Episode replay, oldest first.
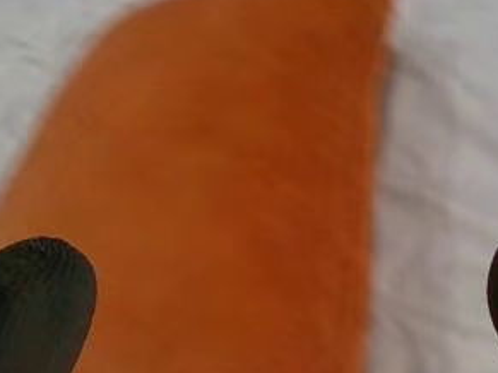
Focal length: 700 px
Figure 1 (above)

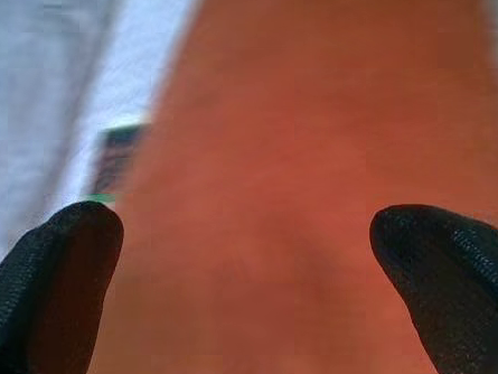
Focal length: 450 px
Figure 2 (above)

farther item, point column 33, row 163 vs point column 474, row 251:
point column 33, row 163
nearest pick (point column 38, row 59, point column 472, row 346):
point column 472, row 346
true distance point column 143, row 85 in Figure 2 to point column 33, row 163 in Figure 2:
14.8 cm
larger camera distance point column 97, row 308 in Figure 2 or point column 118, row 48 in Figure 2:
point column 118, row 48 in Figure 2
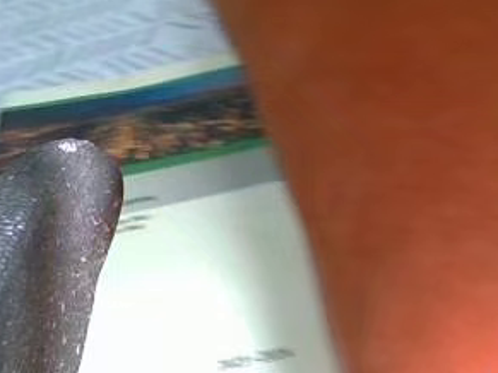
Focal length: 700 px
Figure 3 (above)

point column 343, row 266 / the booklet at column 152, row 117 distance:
23.9 cm
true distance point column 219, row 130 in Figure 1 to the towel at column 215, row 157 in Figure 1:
2.0 cm
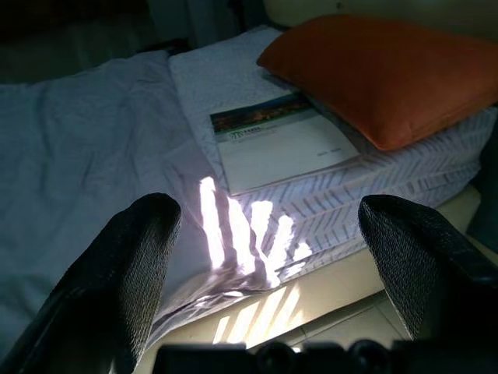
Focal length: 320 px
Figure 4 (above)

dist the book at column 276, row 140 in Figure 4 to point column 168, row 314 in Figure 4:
32.0 cm
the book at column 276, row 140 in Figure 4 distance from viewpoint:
54.7 cm
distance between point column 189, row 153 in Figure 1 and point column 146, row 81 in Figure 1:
8.3 cm
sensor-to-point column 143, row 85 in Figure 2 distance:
50.4 cm
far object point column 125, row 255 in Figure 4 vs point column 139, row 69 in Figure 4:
point column 139, row 69 in Figure 4
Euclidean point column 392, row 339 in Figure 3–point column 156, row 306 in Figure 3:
15.5 cm
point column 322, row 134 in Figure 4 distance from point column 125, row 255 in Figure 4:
49.9 cm
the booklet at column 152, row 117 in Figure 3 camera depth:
50.5 cm
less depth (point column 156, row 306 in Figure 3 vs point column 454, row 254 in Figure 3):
point column 454, row 254 in Figure 3
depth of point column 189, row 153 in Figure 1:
33.3 cm
